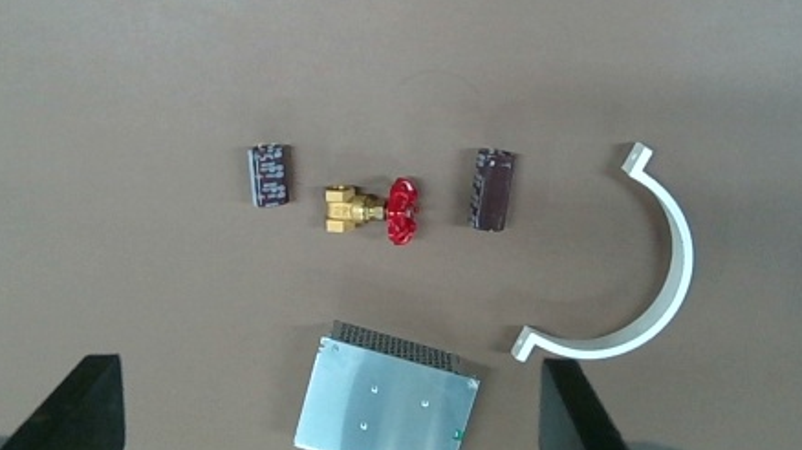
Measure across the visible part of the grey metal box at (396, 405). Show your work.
Real size ≈ 12.8 cm
Opposite edges: (311, 382), (466, 425)
Size in pixels = √((466 − 311)² + (425 − 382)²) = 161 px
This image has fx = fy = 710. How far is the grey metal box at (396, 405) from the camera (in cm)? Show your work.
Distance = focal length × real size / size in pixels = 710 × 12.8 / 161 = 56.4 cm
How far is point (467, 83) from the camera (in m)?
0.57
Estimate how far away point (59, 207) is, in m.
0.60
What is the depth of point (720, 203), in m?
0.57
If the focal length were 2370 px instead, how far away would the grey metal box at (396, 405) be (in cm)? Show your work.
Distance = focal length × real size / size in pixels = 2370 × 12.8 / 161 = 188.4 cm
